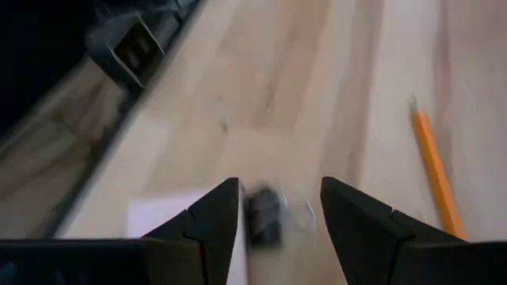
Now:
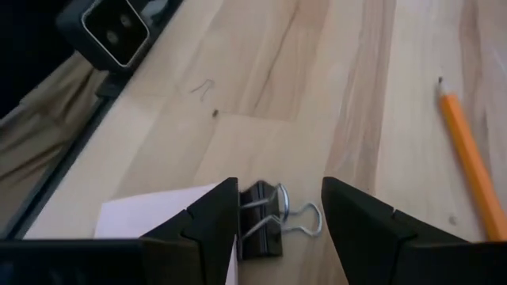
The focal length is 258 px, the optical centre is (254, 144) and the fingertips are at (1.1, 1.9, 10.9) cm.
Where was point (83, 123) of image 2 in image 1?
[107, 135]
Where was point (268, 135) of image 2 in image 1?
[270, 145]
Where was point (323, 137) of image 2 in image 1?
[317, 146]
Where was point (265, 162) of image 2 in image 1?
[268, 168]
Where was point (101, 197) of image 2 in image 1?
[129, 199]
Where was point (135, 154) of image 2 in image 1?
[156, 162]
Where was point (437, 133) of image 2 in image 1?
[410, 142]
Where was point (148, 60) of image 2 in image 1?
[162, 79]
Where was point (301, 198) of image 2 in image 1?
[298, 199]
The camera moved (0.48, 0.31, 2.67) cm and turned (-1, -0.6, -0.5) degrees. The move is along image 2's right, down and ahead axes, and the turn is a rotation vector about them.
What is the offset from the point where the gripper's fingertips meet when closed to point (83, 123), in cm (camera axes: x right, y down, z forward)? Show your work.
Match in image 1: (107, 135)
Lens distortion: small
Corrected for the turn = (107, 135) rotated by (1, 0.6, 0.5) degrees = (111, 129)
Shift in x = 111 − 83 = 28 px
Pixels from centre = 111 − 254 = -143 px
Depth = (focal length × move right − pixels from centre × move ahead) ÷ shift = (258 × 0.48 − (-143) × 2.67) ÷ 28 = (123.84 − (-381.81)) ÷ 28 = 505.65 ÷ 28 = 18.1 cm
Right of the camera ≈ -12.2 cm
Down from the camera ≈ -1.5 cm
From the fingertips = (right, down, depth) − fingertips = (-12.2, -1.5, 18.1) − (1.1, 1.9, 10.9) = (-13.3, -3.4, 7.2) cm
Between the fingers? no
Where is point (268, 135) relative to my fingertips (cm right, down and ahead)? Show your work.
Match in image 1: (270, 145)
Lens distortion: small
Corrected for the turn = (270, 145) rotated by (1, 0.6, 0.5) degrees = (273, 141)
Shift in y = 141 − 135 = 6 px, too small to triangulate
Depth by eye ≈ 14.7 cm
Right of the camera = (x − centre x) × depth ÷ focal length = (268 − 254) × 14.7 ÷ 258 = 0.8 cm
Down from the camera = (y − centre y) × depth ÷ focal length = (135 − 144) × 14.7 ÷ 258 = -0.5 cm
From the fingertips = (right, down, depth) − fingertips = (0.8, -0.5, 14.7) − (1.1, 1.9, 10.9) = (-0.3, -2.4, 3.8) cm
Between the fingers? no
